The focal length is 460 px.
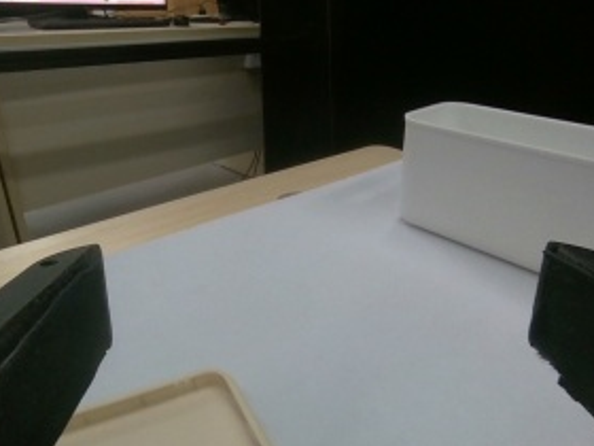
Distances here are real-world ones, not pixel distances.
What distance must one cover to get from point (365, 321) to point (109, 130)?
136.0 centimetres

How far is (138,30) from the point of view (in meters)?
1.43

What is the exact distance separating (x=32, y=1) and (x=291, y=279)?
155.8cm

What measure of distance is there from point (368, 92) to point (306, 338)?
1.15 meters

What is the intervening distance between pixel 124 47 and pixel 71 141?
47.6cm

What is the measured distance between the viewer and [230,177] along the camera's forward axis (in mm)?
1849

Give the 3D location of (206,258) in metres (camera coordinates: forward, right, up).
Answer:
(0.349, -0.069, -0.027)

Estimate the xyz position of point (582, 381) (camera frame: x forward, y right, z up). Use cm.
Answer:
(8.1, 4.9, -2.8)

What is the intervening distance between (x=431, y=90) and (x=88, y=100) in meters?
0.98

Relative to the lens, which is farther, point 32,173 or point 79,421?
point 32,173

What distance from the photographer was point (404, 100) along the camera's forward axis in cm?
123.4

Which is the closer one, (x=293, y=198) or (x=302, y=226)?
(x=302, y=226)

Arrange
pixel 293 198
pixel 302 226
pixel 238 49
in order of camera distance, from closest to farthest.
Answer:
pixel 302 226 → pixel 293 198 → pixel 238 49

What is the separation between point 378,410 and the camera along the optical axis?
0.754 feet

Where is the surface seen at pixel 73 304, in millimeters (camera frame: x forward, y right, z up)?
(75, -38, -14)

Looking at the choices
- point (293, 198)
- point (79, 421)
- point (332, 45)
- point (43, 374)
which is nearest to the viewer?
point (43, 374)

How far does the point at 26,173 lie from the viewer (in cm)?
130.2

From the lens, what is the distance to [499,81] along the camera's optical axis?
3.340 ft

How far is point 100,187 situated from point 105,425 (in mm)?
1409

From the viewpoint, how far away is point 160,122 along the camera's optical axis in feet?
5.11

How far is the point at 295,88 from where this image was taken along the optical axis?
1388 mm

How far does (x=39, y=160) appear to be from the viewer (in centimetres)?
131.5
